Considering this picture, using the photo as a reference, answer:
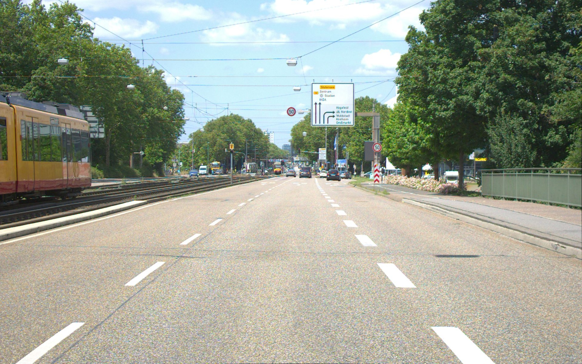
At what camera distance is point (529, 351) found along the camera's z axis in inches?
339

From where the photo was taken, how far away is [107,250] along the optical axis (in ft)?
56.9

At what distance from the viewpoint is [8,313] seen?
34.0 feet

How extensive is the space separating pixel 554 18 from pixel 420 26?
9.30 metres

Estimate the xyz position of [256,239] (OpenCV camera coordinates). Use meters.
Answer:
(-0.63, 1.19, 20.29)

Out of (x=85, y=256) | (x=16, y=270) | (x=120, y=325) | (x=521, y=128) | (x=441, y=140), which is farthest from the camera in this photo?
(x=441, y=140)

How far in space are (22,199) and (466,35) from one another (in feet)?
76.3

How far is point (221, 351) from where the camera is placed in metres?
8.38

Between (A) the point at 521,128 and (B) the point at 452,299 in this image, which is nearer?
(B) the point at 452,299

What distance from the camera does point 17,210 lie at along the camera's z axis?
103 ft

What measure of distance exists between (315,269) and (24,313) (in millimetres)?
5470

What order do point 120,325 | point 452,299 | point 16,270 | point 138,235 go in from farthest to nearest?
point 138,235 > point 16,270 > point 452,299 > point 120,325

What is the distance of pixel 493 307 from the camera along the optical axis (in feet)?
36.4

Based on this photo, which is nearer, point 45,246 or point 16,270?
point 16,270

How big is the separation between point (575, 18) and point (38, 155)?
23030 millimetres

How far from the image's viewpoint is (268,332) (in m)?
9.32

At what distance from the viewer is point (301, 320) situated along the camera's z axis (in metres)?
10.1

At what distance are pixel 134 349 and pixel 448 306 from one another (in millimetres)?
3958

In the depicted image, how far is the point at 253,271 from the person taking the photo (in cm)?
1462

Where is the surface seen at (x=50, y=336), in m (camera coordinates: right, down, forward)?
(-2.09, 1.38, 9.11)

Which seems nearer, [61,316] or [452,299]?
[61,316]

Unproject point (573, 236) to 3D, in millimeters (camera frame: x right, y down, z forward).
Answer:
(5317, 1077, 19412)

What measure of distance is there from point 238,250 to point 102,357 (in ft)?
32.8
